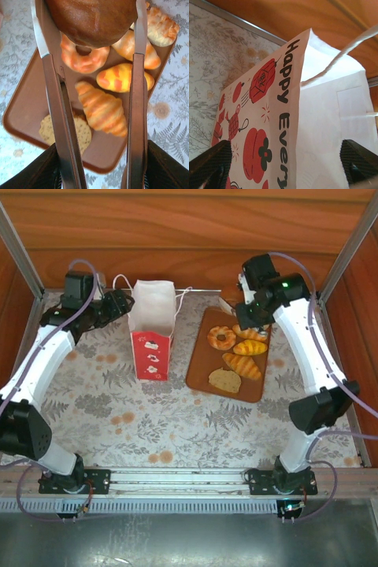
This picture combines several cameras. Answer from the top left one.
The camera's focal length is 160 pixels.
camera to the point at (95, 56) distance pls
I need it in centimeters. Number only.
33.5

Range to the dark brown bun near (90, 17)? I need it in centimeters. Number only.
11.6

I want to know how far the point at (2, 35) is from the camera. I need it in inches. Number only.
13.8

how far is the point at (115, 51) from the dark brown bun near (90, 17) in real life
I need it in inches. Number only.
9.9

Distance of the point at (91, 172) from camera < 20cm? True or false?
False

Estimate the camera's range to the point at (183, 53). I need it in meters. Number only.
0.376

